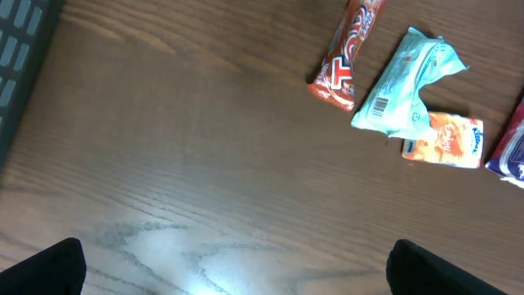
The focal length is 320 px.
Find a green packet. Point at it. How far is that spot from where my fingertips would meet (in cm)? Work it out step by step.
Where the fingertips would meet: pixel (232, 257), depth ~ 9.5 cm
Green packet: pixel (391, 114), depth ~ 33.3 cm
Forward = object depth - fingertip depth = 33.3 - 9.5 = 23.8 cm
Right of the fingertips ~ 16.4 cm
Down from the fingertips ~ -6.6 cm
Straight-line distance = sqrt(forward**2 + right**2 + down**2) = sqrt(23.8**2 + 16.4**2 + (-6.6)**2) = 29.6 cm
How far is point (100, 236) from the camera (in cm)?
35.6
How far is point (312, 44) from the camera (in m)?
0.360
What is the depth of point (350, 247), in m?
0.363
